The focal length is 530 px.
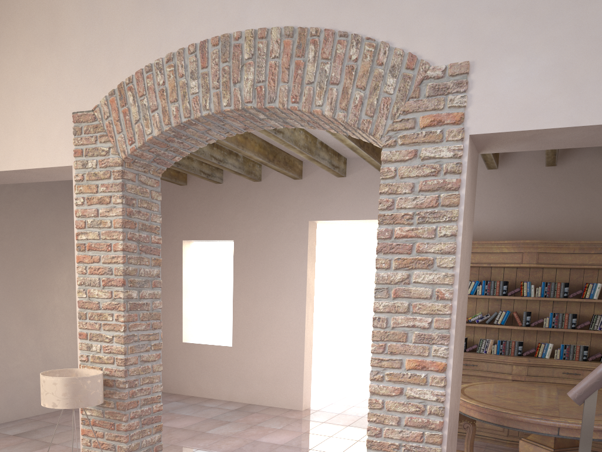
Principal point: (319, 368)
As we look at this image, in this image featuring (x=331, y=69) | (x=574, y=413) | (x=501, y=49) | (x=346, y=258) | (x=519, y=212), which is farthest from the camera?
(x=346, y=258)

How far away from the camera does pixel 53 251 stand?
5779mm

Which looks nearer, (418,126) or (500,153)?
(418,126)

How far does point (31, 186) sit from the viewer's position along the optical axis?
5.47 metres

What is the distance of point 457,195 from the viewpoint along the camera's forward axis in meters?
2.69

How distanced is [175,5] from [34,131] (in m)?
1.38

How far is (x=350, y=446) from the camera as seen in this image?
198 inches

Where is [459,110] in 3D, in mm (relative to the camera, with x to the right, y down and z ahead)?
(697, -1281, 2646)

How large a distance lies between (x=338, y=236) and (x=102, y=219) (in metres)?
5.90

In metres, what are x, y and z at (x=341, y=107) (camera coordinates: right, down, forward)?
(0.12, -1.40, 2.87)

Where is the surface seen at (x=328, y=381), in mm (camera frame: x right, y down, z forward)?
(175, 223, 9480)

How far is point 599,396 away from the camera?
3991 millimetres

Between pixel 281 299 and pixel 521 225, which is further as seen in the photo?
pixel 281 299

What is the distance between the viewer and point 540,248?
4.90 m

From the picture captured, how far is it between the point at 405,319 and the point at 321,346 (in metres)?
6.61

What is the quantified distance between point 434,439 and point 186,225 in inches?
200

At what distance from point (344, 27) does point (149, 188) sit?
1.71 m

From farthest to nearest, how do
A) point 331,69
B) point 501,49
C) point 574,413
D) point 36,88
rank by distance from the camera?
point 36,88 > point 574,413 > point 331,69 > point 501,49

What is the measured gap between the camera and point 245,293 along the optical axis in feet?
21.6

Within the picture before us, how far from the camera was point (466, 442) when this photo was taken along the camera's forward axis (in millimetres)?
4467

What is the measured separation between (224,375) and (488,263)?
349 centimetres

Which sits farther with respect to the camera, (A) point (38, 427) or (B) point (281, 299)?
(B) point (281, 299)

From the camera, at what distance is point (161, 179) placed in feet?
21.0
